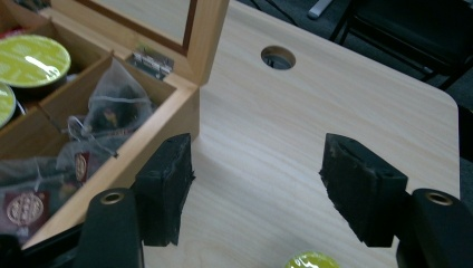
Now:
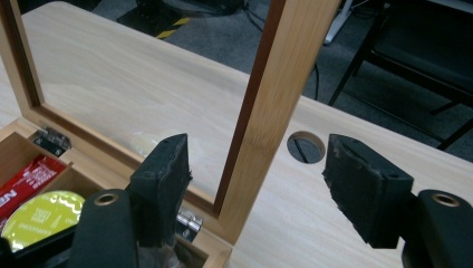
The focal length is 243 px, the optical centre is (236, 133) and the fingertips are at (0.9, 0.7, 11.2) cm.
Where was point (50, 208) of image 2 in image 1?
[30, 46]
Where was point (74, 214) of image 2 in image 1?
[53, 54]
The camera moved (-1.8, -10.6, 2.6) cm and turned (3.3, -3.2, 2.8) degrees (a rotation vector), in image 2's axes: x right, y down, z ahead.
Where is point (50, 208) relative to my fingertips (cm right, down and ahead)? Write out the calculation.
Match in image 1: (30, 46)
Lens distortion: small
With the camera's turn undone = (30, 46) rotated by (-3.3, 3.2, -2.8) degrees = (52, 74)
Shift in y = 74 - 208 = -134 px
Pixels from centre = 74 - 133 = -59 px
Depth = (focal length * move down - pixels from centre * move ahead) / shift = (243 * (-10.6) - (-59) * 2.6) / (-134) = (-2575.8 - (-153.4)) / (-134) = -2422.4 / (-134) = 18.1 cm
Right of the camera = (x - centre x) * depth / focal length = (50 - 236) * 18.1 / 243 = -13.9 cm
Down from the camera = (y - centre y) * depth / focal length = (208 - 133) * 18.1 / 243 = 5.6 cm
From the fingertips = (right, down, depth) - fingertips = (-13.9, 5.6, 18.1) - (0.9, 0.7, 11.2) = (-14.8, 4.9, 6.9) cm
Between the fingers? no
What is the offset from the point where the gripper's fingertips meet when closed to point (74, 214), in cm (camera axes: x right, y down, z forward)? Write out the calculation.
Match in image 1: (53, 54)
Lens distortion: small
With the camera's turn undone = (53, 54) rotated by (-3.3, 3.2, -2.8) degrees = (73, 80)
Shift in y = 80 - 214 = -134 px
Pixels from centre = 80 - 133 = -53 px
Depth = (focal length * move down - pixels from centre * move ahead) / shift = (243 * (-10.6) - (-53) * 2.6) / (-134) = (-2575.8 - (-137.8)) / (-134) = -2438 / (-134) = 18.2 cm
Right of the camera ~ -12.3 cm
Down from the camera ~ 6.1 cm
From the fingertips = (right, down, depth) - fingertips = (-12.3, 6.1, 18.2) - (0.9, 0.7, 11.2) = (-13.2, 5.4, 7.0) cm
Between the fingers? no
